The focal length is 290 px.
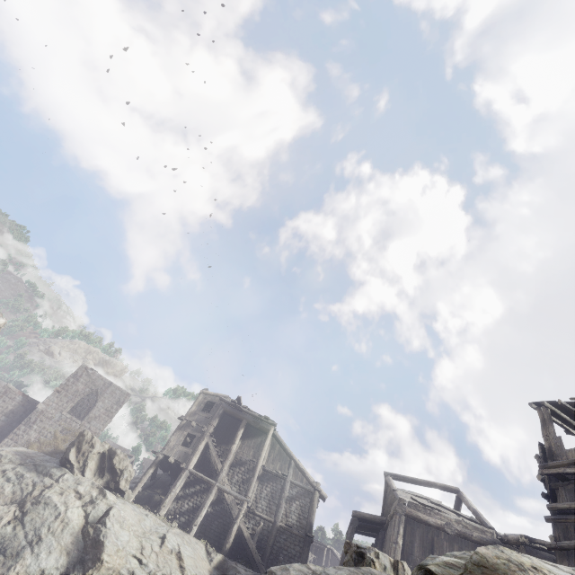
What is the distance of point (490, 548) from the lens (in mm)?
2055

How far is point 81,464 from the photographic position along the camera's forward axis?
53.0ft

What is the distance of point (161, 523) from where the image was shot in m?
16.3

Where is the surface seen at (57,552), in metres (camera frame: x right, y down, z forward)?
(-9.86, 11.40, 12.34)

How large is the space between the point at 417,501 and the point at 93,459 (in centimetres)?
1897

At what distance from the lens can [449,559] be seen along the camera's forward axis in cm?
217

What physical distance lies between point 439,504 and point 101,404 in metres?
30.6

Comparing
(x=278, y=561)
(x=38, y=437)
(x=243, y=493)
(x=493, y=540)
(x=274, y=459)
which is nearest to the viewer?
(x=493, y=540)

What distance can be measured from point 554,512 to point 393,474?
12762 mm

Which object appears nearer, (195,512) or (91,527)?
(91,527)

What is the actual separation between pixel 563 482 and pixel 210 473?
21357 mm

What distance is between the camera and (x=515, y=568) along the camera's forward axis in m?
1.85

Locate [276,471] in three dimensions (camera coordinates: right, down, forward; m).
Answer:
(-0.89, 14.63, 22.89)

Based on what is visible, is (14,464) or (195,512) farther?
(195,512)

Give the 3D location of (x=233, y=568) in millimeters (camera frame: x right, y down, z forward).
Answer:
(-3046, 15732, 16109)

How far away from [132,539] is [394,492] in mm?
15151

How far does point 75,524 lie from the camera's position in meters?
13.4

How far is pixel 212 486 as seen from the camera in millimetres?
20062

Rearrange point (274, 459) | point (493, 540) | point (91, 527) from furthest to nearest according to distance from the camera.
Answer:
1. point (274, 459)
2. point (493, 540)
3. point (91, 527)

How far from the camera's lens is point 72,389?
28656 mm

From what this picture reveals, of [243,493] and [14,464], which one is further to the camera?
[243,493]

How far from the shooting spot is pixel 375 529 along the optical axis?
21.2m

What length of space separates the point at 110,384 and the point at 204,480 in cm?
1689
